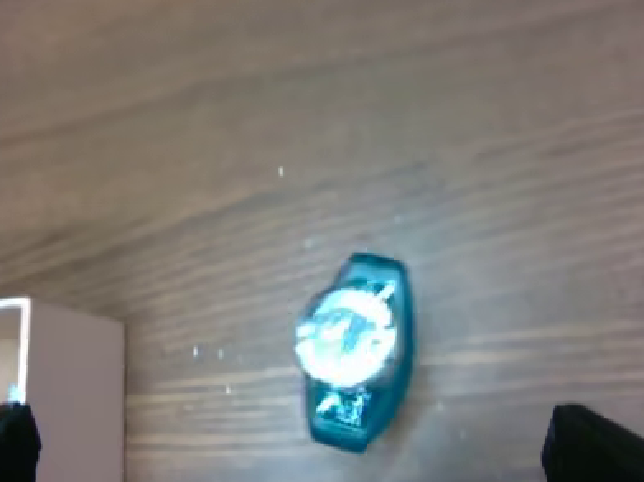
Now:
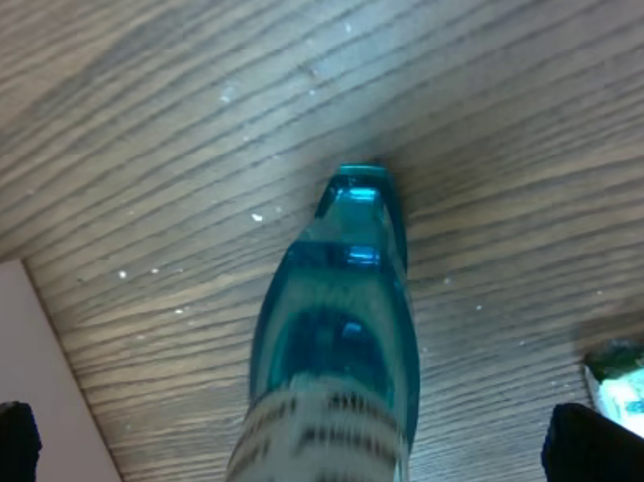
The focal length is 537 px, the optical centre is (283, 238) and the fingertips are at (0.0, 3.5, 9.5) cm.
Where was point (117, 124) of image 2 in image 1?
[231, 246]
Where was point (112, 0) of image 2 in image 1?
[254, 175]
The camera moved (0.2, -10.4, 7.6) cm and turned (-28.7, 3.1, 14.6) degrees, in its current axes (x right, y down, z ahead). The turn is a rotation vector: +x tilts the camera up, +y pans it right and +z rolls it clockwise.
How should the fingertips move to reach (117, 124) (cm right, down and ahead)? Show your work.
In image 1: (231, 246)
Lens distortion: small
With the camera's turn undone = (231, 246) rotated by (28.7, -3.1, -14.6) degrees = (159, -23)
Disparity in y = -23 - 124 = -147 px
Pixels from centre = -23 - 238 = -261 px
Depth = (focal length × move down - pixels from centre × move ahead) / disparity = (537 × (-10.4) - (-261) × 7.6) / (-147) = (-5584.8 - (-1983.6)) / (-147) = -3601.2 / (-147) = 24.5 cm
Right of the camera = (x - centre x) × depth / focal length = (117 - 283) × 24.5 / 537 = -7.6 cm
Down from the camera = (y - centre y) × depth / focal length = (124 - 238) × 24.5 / 537 = -5.2 cm
From the fingertips = (right, down, depth) - fingertips = (-7.6, -5.2, 24.5) - (0.0, 3.5, 9.5) = (-7.6, -8.7, 15.0) cm
Would the fingertips close on that exact spot? no
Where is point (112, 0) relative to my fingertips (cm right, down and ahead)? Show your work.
In image 1: (254, 175)
Lens distortion: small
With the camera's turn undone = (254, 175) rotated by (28.7, -3.1, -14.6) degrees = (157, -124)
Disparity in y = -124 - 0 = -124 px
Pixels from centre = -124 - 238 = -362 px
Depth = (focal length × move down - pixels from centre × move ahead) / disparity = (537 × (-10.4) - (-362) × 7.6) / (-124) = (-5584.8 - (-2751.2)) / (-124) = -2833.6 / (-124) = 22.9 cm
Right of the camera = (x - centre x) × depth / focal length = (112 - 283) × 22.9 / 537 = -7.3 cm
Down from the camera = (y - centre y) × depth / focal length = (0 - 238) × 22.9 / 537 = -10.1 cm
From the fingertips = (right, down, depth) - fingertips = (-7.3, -10.1, 22.9) - (0.0, 3.5, 9.5) = (-7.3, -13.6, 13.4) cm
Would the fingertips close on that exact spot? no
